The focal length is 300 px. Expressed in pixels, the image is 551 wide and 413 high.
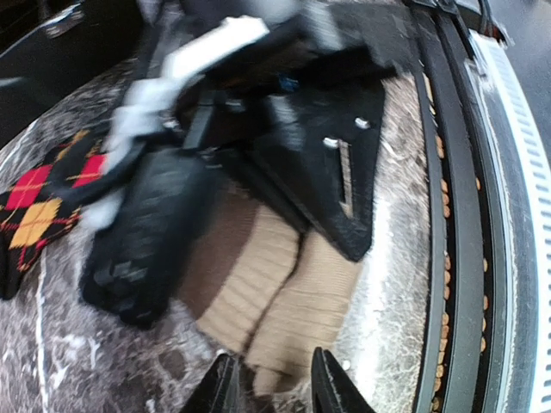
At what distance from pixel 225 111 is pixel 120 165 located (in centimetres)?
4.7

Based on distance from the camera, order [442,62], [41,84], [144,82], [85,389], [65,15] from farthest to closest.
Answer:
[442,62] > [41,84] > [65,15] > [85,389] > [144,82]

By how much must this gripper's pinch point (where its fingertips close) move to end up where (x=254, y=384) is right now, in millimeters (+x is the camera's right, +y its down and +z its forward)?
(-9, 29, 29)

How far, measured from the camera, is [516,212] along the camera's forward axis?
6.04 inches

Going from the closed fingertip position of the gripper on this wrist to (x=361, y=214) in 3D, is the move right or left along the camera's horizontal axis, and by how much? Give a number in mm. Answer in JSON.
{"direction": "right", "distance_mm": 40}

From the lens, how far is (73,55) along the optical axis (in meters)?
0.193

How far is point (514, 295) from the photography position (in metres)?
0.132

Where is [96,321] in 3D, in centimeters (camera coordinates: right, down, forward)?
(-9.9, 6.6, 14.3)

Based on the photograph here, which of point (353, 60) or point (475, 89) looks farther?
point (475, 89)

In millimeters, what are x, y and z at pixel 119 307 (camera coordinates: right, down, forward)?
(-38, 26, 66)

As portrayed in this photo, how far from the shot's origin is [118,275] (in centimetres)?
6.4

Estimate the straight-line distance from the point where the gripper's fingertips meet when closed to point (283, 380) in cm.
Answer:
3.6

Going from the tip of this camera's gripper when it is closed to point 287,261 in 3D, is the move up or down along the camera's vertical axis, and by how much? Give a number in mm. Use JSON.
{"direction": "up", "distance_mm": 27}

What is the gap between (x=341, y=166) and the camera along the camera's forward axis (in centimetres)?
13.3

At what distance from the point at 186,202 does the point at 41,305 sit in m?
0.159

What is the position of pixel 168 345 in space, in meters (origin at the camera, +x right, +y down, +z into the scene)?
(-0.053, 0.073, 0.138)

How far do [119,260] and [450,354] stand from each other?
6.57 inches

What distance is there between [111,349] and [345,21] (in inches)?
7.16

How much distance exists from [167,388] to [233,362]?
2.94 inches

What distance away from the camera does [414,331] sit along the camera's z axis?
135 mm

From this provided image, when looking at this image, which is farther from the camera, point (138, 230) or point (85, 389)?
point (85, 389)

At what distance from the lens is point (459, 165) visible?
173 millimetres

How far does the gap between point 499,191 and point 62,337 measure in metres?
0.303

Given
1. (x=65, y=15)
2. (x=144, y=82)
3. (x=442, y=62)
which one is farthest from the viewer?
(x=442, y=62)

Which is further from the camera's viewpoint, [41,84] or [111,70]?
[111,70]

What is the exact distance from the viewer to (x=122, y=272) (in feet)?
0.212

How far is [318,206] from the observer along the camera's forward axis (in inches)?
4.32
